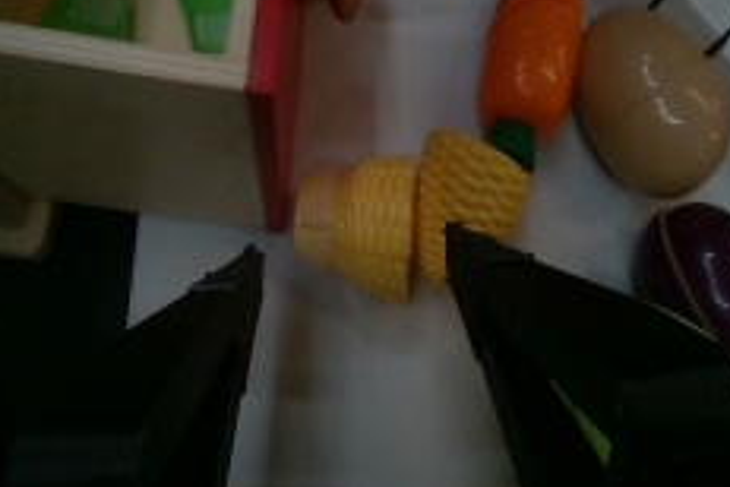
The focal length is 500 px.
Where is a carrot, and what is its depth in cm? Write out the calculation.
Pixel: (532, 33)
Edges: (491, 28), (577, 47)
Size in the image = sqrt((577 - 491)^2 + (47 - 28)^2) = 88 px
Physical size: about 3.0 cm
Depth = focal length * physical size / size in the image = 500 * 3.0 / 88 = 17.0 cm
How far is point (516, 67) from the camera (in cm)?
17.1
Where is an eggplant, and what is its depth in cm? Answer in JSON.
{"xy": [703, 267], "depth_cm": 15.3}
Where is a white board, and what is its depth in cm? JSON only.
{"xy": [418, 437], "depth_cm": 16.7}
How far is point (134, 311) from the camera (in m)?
0.174
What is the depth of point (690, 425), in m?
0.072
